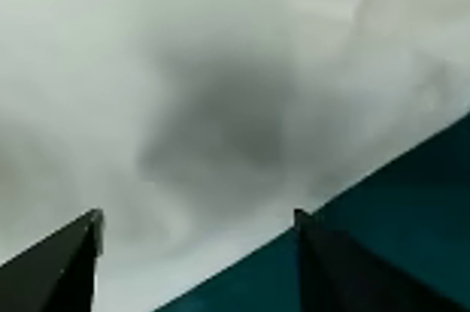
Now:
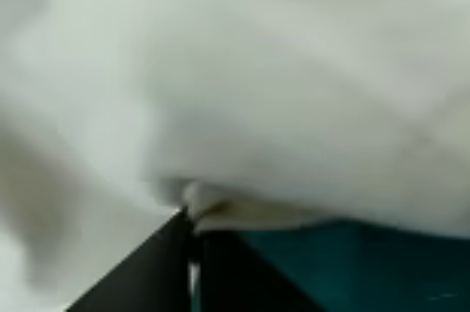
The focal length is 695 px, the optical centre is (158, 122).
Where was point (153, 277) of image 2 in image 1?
on the gripper
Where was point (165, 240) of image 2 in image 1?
on the gripper
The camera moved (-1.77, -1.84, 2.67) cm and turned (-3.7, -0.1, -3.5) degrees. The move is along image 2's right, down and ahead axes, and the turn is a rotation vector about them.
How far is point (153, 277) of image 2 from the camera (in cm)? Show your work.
Same point in image 1: it moves with the camera, so can't triangulate
Depth by eye ≈ 12.7 cm
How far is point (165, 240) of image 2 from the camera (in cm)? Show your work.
Same point in image 1: it moves with the camera, so can't triangulate
Depth by eye ≈ 14.5 cm
